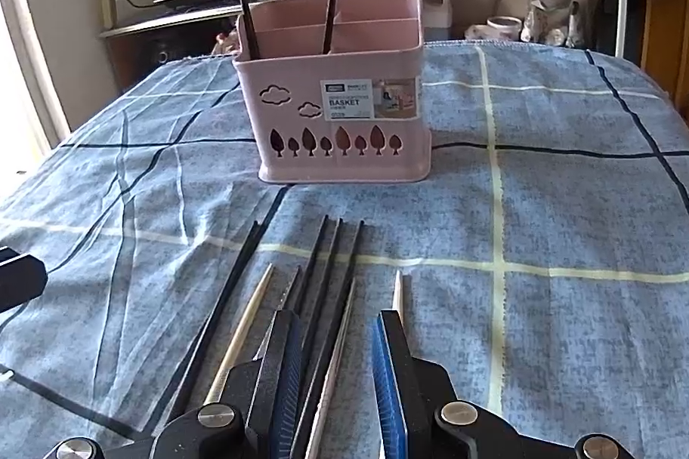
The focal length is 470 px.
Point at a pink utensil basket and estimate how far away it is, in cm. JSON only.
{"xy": [341, 116], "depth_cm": 35.6}
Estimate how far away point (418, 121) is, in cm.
35.1
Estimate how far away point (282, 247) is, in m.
0.322
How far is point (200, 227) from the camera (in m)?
0.353
